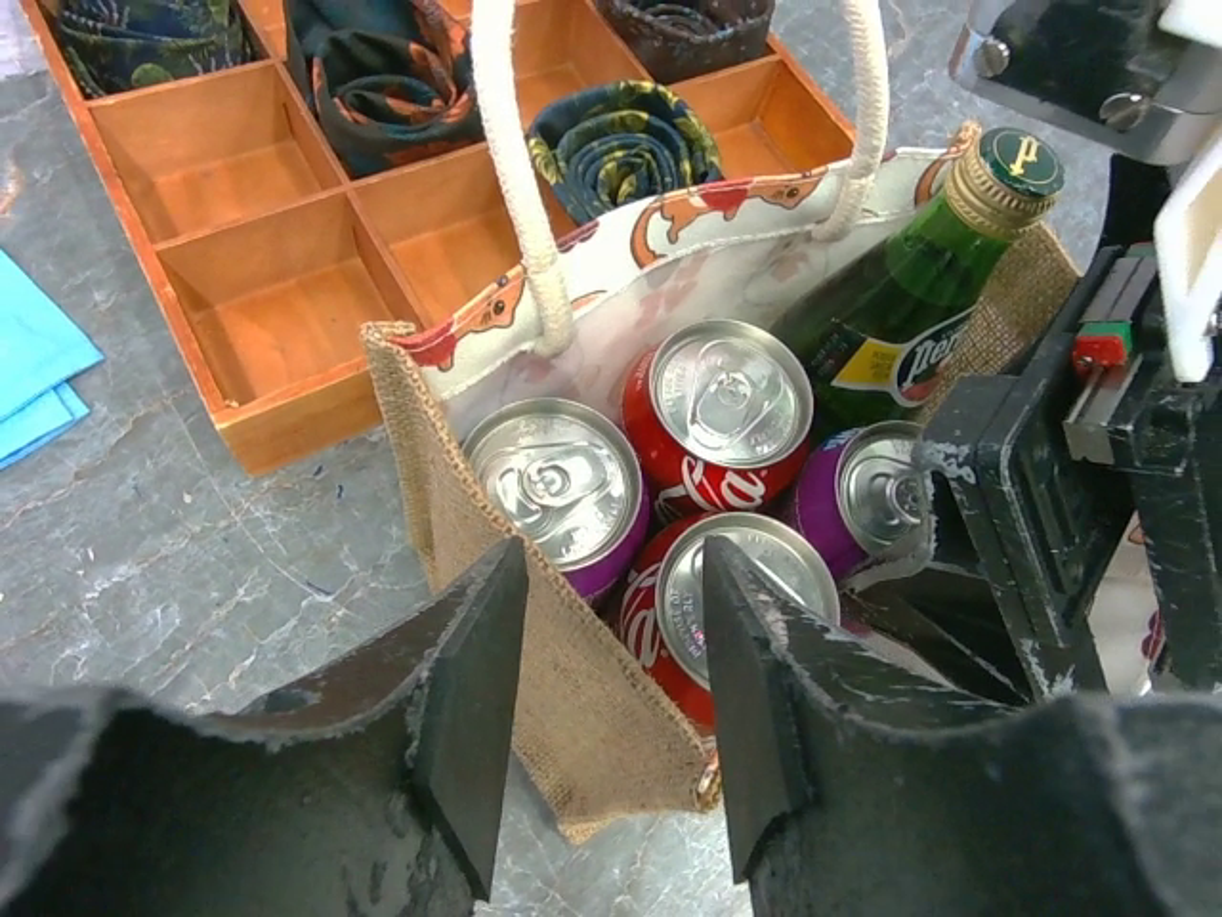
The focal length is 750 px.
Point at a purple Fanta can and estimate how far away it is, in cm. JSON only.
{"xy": [554, 463], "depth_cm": 21.4}
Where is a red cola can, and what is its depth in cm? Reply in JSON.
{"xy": [718, 402], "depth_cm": 23.2}
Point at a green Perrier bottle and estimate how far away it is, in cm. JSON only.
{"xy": [871, 335], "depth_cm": 24.1}
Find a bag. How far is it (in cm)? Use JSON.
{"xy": [732, 249], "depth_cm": 25.3}
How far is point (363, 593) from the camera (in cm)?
30.1
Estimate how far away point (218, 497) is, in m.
0.306
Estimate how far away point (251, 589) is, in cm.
29.4
